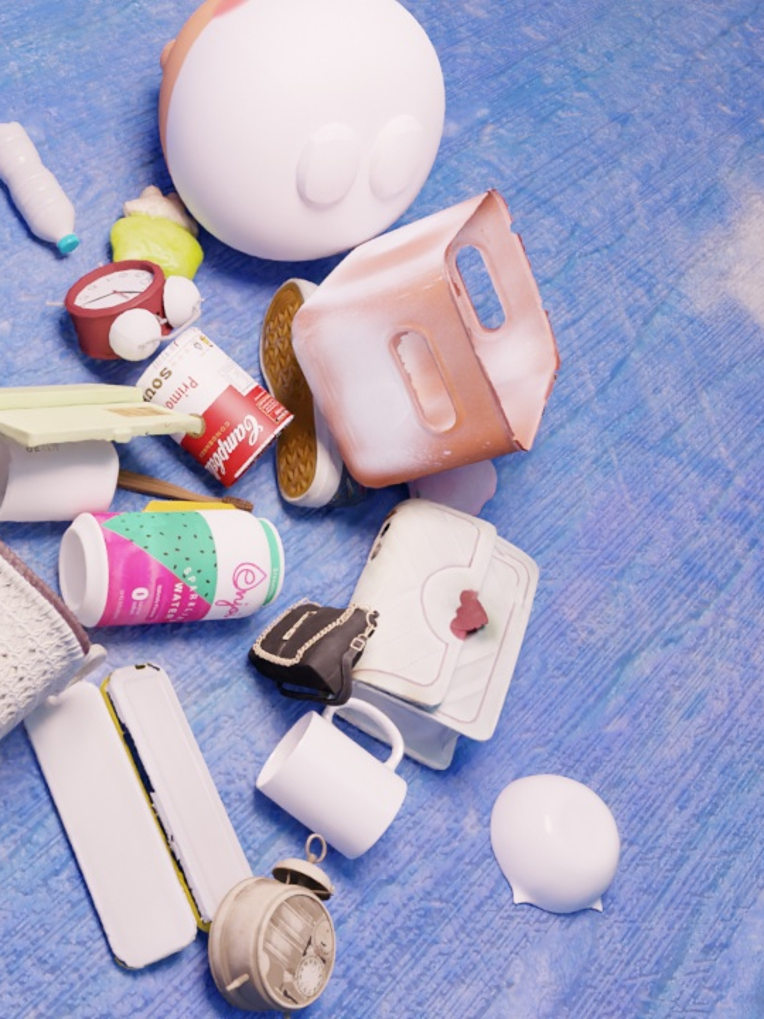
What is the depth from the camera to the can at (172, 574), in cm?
103.2
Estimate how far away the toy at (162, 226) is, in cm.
122.7
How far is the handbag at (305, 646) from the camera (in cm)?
103.2
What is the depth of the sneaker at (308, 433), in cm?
118.6
